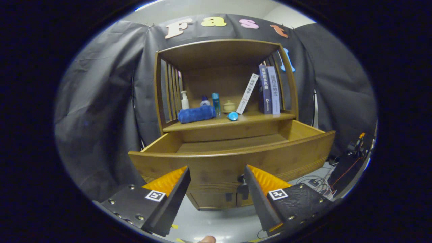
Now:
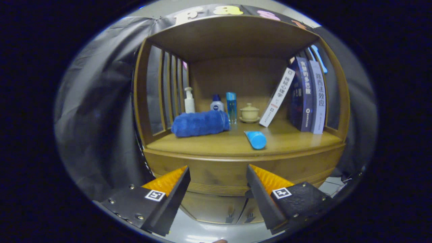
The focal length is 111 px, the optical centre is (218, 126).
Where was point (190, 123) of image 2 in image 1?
[191, 113]
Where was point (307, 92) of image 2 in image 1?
[266, 88]
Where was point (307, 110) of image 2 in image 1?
[267, 99]
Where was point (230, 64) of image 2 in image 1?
[213, 72]
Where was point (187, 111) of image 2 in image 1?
[184, 108]
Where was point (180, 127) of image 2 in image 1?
[184, 116]
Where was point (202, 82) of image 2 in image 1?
[193, 87]
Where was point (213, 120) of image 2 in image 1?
[206, 110]
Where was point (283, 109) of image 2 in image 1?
[254, 102]
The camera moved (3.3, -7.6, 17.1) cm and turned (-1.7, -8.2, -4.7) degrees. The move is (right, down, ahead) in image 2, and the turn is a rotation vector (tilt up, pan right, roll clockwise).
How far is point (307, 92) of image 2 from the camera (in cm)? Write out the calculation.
In image 1: (266, 88)
Lens distortion: too large to triangulate
Estimated depth ≈ 22.5 cm
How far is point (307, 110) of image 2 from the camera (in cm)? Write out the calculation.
In image 1: (267, 99)
Lens distortion: too large to triangulate
Estimated depth ≈ 23.9 cm
